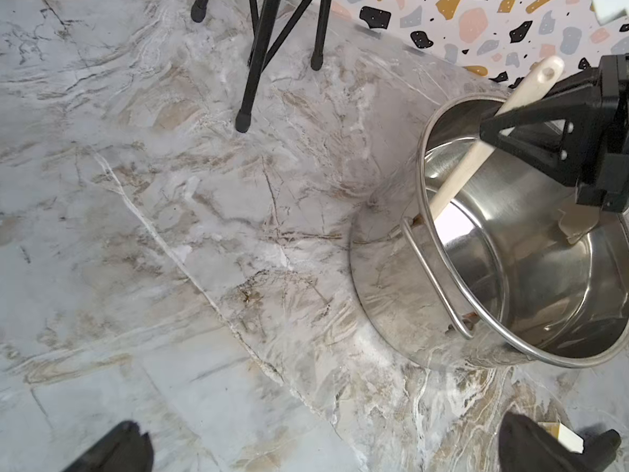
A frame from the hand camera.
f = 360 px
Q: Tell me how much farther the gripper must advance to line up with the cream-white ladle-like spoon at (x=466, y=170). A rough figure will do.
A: about 10 in
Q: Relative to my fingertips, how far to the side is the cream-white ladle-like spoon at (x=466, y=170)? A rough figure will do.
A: 5 in right
